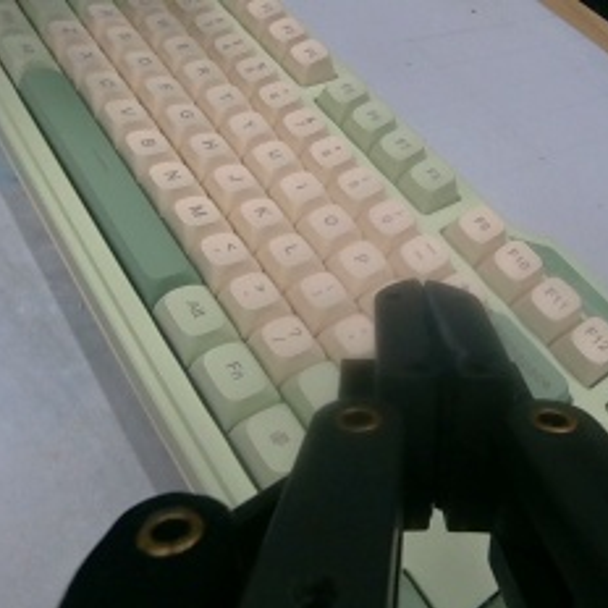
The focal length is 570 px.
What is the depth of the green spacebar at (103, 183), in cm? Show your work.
Actual size ≈ 1.7 cm
Endpoints: (83, 197), (127, 168)
Apparent size = √((127 − 83)² + (197 − 168)²) = 53 px
Depth = focal length × actual size ÷ apparent size = 570 × 1.7 ÷ 53 = 18.3 cm
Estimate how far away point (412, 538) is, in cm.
14.6
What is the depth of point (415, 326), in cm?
9.4
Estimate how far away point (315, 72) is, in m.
0.246
